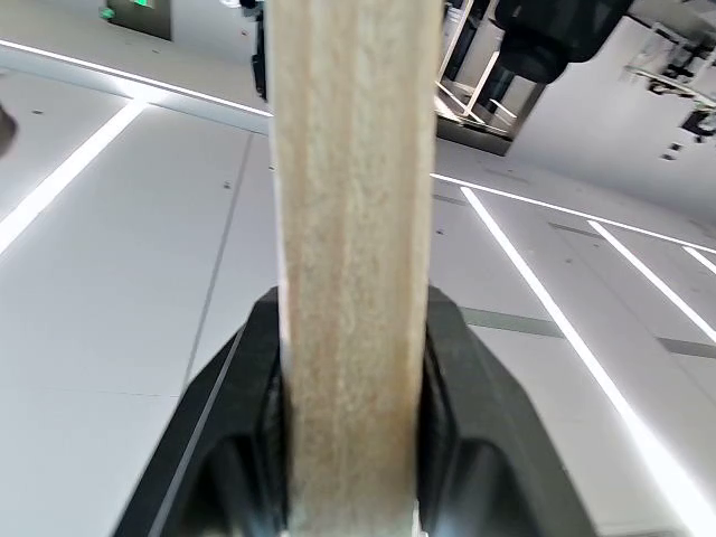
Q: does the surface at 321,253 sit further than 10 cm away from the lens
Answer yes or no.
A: No.
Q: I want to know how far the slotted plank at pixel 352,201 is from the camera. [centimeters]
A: Roughly 5.8 cm.
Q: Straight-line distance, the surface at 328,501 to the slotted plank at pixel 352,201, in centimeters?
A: Roughly 5.5 cm.
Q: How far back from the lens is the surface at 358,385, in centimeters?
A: Roughly 6.0 cm.
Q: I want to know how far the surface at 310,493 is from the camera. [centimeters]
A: Roughly 6.2 cm.
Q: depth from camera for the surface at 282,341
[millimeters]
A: Roughly 60 mm.
